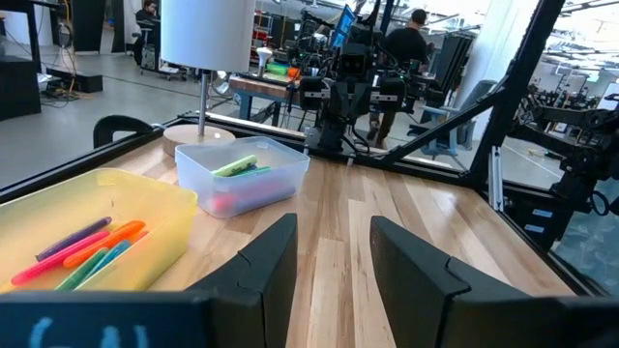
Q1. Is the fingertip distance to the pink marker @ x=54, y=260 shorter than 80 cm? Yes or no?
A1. yes

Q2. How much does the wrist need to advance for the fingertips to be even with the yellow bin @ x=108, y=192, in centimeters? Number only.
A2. 23.1

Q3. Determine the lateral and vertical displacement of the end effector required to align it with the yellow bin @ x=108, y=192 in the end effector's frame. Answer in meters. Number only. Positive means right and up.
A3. [-0.243, -0.083]

